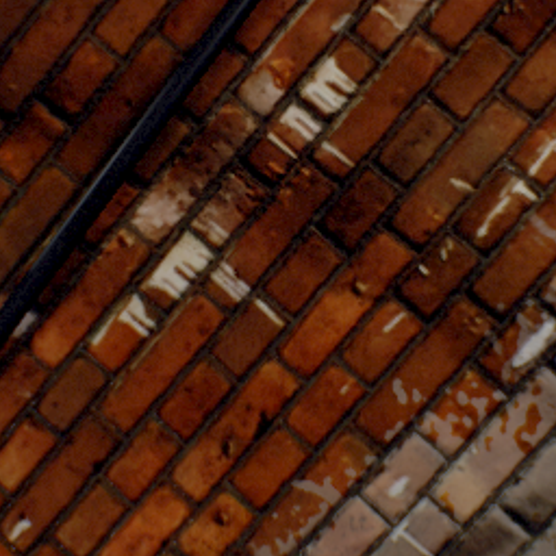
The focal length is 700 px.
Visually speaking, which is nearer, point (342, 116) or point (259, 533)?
point (342, 116)

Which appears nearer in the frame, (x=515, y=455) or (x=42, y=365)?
(x=515, y=455)

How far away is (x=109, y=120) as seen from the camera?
129cm

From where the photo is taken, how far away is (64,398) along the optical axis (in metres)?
1.39

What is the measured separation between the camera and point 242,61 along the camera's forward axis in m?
1.25

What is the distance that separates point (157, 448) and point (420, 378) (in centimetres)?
51

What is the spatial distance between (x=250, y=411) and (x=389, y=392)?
0.26 meters

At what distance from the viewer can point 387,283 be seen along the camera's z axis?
1275 mm

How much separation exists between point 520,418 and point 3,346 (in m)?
0.95

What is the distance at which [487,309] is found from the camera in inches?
49.5

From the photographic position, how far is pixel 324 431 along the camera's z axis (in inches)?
52.2

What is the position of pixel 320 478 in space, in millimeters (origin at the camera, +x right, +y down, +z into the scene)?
(79, 355, 1340)

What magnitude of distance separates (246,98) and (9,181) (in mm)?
481

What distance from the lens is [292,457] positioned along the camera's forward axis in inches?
52.8

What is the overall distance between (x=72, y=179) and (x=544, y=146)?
87 cm

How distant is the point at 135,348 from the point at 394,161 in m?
0.60

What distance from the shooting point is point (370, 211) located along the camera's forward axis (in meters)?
1.26

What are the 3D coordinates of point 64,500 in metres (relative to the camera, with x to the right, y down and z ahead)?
(-0.41, 0.41, 1.42)

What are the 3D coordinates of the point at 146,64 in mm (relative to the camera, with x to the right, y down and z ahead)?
(-247, -406, 1264)

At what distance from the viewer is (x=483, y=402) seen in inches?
50.2

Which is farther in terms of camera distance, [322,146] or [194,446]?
[194,446]
